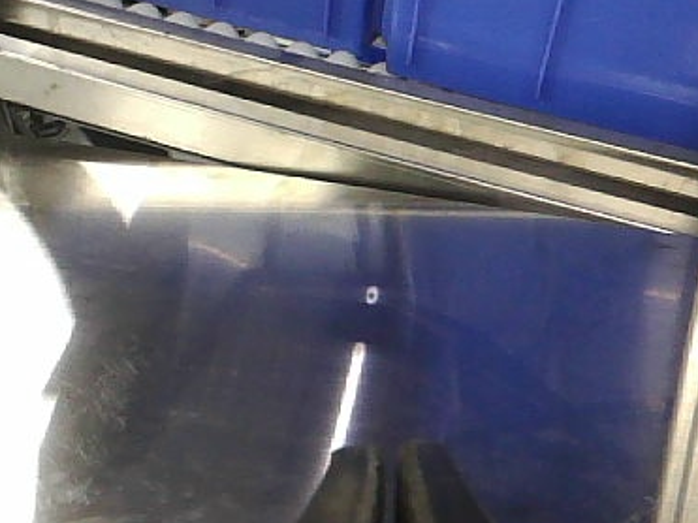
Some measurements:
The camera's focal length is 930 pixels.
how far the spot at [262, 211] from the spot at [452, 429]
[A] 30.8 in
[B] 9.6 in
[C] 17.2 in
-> B
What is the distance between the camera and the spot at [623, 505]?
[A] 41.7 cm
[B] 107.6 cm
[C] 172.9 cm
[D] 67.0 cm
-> A
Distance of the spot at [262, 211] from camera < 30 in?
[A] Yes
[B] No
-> A
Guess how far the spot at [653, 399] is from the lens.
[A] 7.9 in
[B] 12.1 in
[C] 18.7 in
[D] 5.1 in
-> C
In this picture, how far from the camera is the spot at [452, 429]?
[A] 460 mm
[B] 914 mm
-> A
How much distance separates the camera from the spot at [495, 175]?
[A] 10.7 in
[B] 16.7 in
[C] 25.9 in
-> C
